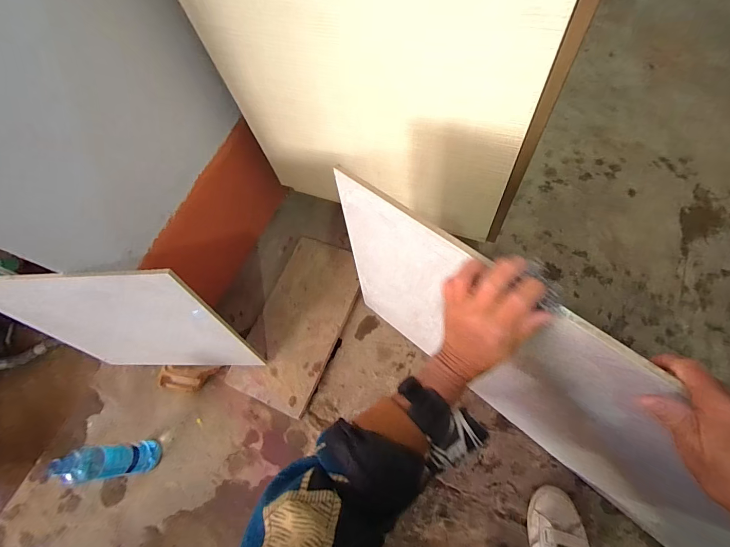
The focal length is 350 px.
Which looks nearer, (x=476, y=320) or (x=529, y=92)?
(x=476, y=320)

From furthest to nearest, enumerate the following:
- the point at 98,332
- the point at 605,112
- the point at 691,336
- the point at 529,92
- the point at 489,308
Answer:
the point at 605,112, the point at 98,332, the point at 691,336, the point at 529,92, the point at 489,308

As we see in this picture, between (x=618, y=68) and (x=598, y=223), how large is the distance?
1.841ft

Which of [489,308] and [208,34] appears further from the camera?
[208,34]

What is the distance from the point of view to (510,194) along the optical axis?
0.577 m

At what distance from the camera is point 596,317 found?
0.743 m

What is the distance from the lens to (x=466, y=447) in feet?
1.166

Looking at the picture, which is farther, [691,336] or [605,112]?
[605,112]

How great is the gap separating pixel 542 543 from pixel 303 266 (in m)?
0.718

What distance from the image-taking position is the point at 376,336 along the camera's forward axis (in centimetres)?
79.9

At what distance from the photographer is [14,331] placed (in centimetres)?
115.6

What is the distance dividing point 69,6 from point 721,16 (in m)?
1.637

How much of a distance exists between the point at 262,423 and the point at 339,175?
597 mm

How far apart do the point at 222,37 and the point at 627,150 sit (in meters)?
0.977

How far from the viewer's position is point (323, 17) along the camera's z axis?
17.93 inches

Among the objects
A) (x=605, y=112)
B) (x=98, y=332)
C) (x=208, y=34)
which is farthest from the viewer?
(x=605, y=112)

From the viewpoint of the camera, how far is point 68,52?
1.685ft

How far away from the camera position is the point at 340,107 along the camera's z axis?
572mm

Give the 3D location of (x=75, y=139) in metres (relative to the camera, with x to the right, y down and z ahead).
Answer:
(-0.460, -0.214, 0.549)

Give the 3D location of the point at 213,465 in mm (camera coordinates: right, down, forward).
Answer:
(-335, 422, 760)

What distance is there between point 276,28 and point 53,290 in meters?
0.678

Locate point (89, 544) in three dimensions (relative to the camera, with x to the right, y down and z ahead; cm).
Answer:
(-60.0, 59.1, 75.2)

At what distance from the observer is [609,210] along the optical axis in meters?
0.835
